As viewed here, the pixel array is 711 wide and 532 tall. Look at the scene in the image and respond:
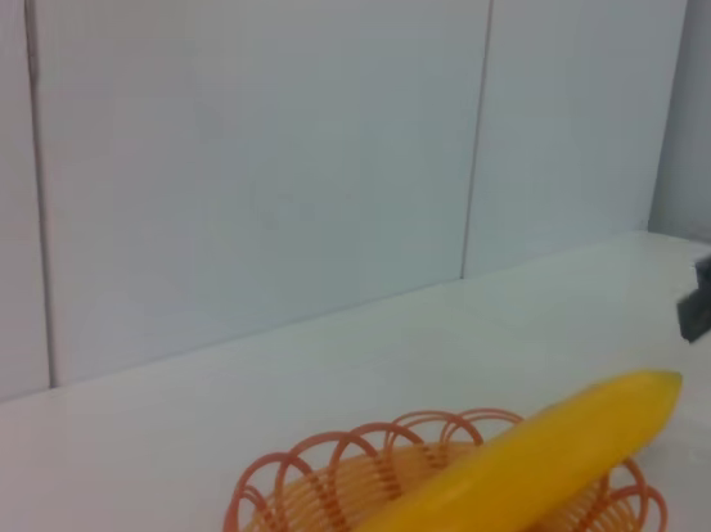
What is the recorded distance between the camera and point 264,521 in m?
0.287

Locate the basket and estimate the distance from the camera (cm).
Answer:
(293, 491), 30.1 cm

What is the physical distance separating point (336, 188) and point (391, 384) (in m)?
0.161

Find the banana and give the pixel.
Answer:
(500, 486)

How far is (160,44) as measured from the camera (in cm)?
45.3

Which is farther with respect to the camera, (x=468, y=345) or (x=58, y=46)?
(x=468, y=345)

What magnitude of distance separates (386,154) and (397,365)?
0.568ft

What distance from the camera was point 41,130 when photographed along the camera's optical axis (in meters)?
0.421

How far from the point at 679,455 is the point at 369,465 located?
205 mm

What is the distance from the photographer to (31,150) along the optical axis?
42.1 cm

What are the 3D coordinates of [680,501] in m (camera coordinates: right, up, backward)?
(0.161, -0.117, -0.389)

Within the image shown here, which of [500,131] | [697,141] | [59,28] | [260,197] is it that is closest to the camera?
[59,28]

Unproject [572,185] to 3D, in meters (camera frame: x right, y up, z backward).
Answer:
(0.226, 0.083, -0.821)

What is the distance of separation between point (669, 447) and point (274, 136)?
0.310m

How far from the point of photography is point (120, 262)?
1.560 feet

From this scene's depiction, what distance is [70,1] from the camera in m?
0.413

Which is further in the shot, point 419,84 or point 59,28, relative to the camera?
point 419,84

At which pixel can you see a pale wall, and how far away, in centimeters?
(271, 156), 53.1 centimeters

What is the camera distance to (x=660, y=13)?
0.845 metres

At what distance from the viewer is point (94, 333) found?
1.567ft
